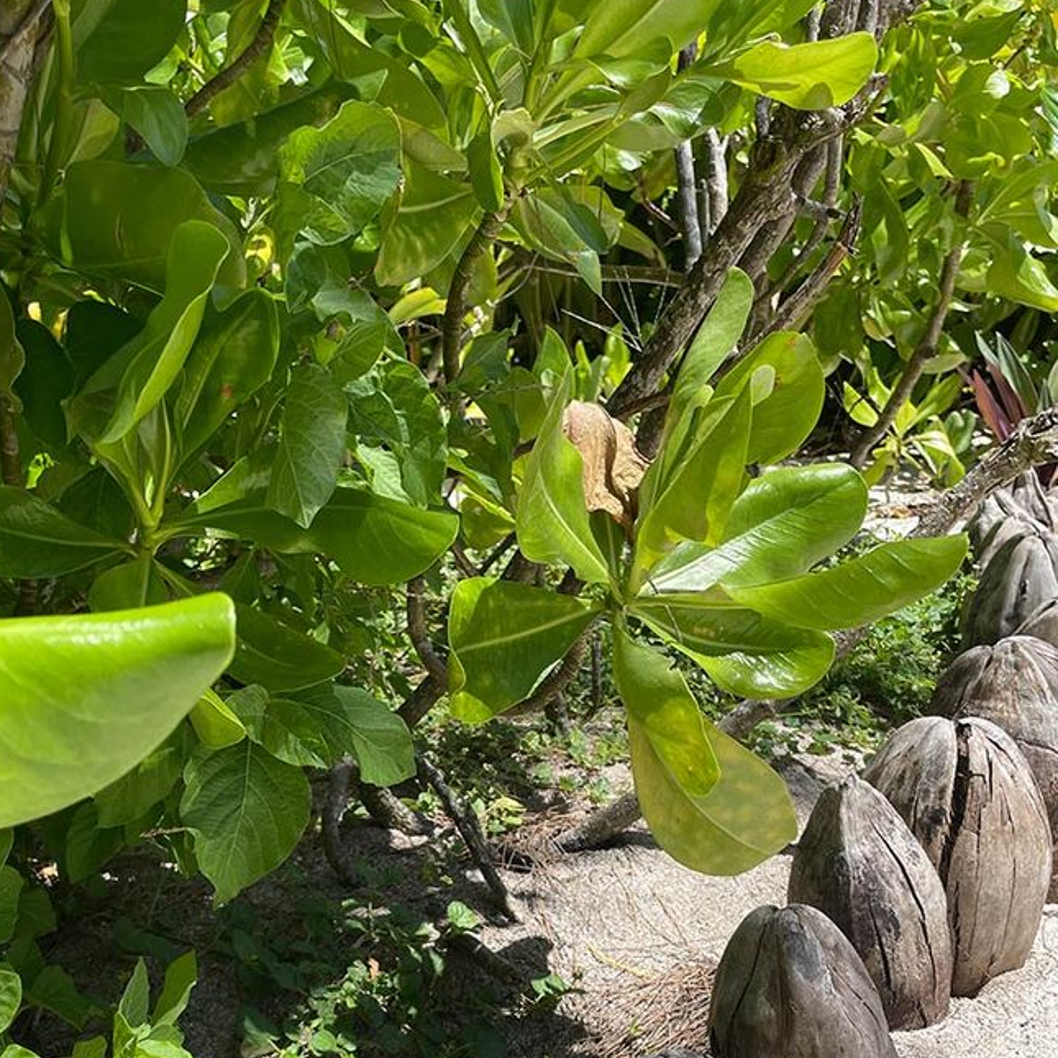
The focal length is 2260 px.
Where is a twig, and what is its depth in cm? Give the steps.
Pixel: (922, 343)
Edge pixels: (861, 463), (970, 186)
Apparent size = sqrt((970 - 861)^2 + (463 - 186)^2) = 298 px
Real size: about 29.8 cm
Depth = focal length * real size / apparent size = 2260 * 29.8 / 298 = 226.0 cm
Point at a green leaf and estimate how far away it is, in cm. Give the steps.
Pixel: (858, 584)
Edge pixels: (742, 604), (965, 556)
Apparent size = sqrt((965 - 742)^2 + (604 - 556)^2) = 228 px
Real size: about 13.9 cm
Depth = focal length * real size / apparent size = 2260 * 13.9 / 228 = 137.8 cm
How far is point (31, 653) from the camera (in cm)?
84.4
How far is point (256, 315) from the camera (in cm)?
122.2
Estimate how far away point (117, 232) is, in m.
1.231
